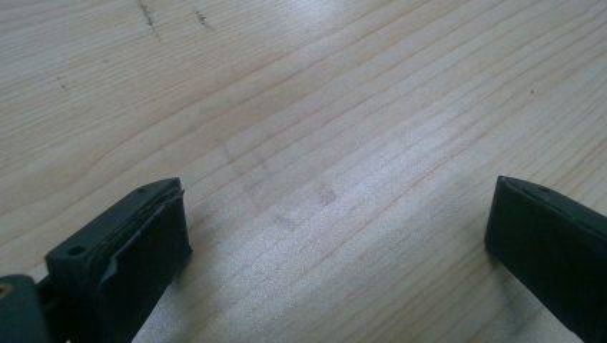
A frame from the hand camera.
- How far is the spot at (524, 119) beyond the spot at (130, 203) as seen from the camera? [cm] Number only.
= 4.9
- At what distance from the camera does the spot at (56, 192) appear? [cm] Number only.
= 10.9
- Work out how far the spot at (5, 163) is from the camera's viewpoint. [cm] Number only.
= 11.4
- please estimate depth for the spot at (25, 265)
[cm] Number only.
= 9.9
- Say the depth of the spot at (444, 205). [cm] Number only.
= 10.6
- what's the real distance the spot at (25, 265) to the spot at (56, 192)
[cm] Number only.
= 2.5
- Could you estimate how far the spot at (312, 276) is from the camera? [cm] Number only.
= 9.7
